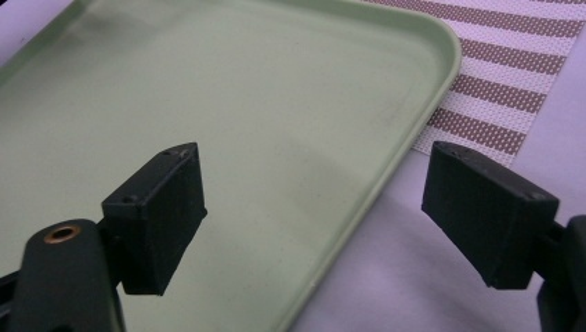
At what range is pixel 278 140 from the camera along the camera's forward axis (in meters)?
0.164

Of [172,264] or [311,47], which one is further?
[311,47]

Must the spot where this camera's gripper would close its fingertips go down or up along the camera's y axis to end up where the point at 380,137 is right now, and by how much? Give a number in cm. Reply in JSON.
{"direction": "up", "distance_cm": 2.2}

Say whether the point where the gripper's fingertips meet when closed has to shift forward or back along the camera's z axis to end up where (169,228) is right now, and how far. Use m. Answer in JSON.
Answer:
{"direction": "back", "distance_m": 0.033}

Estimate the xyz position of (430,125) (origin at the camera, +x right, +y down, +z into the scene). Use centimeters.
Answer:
(6.6, -2.0, 14.3)

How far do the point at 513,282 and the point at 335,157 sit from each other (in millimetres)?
88

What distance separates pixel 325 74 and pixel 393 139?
59mm

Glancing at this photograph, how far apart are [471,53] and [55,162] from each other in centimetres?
28.2

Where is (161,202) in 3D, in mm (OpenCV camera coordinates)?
(-32, 9, 74)

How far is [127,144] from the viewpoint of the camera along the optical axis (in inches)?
8.01

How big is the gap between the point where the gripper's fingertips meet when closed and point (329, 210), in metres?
0.029

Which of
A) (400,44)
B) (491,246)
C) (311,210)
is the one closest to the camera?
(491,246)

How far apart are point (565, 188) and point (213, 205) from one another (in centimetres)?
15.3

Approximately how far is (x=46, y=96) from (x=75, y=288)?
0.968 ft

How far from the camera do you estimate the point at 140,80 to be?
0.231 meters

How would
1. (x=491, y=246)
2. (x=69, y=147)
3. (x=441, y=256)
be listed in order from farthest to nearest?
(x=69, y=147) → (x=441, y=256) → (x=491, y=246)

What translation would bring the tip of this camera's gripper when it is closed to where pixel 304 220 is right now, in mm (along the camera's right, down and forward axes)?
(-3, 17, 27)

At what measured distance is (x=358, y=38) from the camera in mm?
177

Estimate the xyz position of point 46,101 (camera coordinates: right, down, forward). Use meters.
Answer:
(-0.218, -0.058, 0.264)

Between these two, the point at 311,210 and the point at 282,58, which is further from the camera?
the point at 282,58

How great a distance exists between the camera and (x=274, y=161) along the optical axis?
0.159m

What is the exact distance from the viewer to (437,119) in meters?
0.143

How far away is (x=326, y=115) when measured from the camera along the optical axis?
0.527ft

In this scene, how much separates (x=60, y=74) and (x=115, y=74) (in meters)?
0.077

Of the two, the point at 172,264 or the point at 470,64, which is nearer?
the point at 172,264

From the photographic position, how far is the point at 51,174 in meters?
0.216

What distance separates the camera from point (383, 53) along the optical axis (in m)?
0.166
